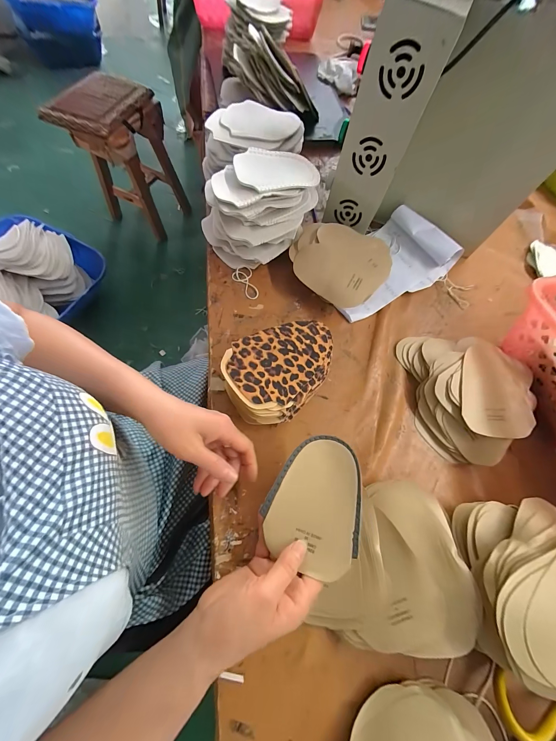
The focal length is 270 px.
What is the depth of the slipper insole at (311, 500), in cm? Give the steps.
Endpoints: (318, 435), (319, 582)
Physical size: about 15.9 cm
Apparent size = sqrt((319 - 318)^2 + (582 - 435)^2) = 147 px
Distance = focal length * physical size / apparent size = 270 * 15.9 / 147 = 29.2 cm
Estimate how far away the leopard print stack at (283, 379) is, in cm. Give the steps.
Endpoints: (220, 370), (329, 370)
Physical size: about 15.1 cm
Apparent size = 329 - 220 = 109 px
Distance = focal length * physical size / apparent size = 270 * 15.1 / 109 = 37.4 cm
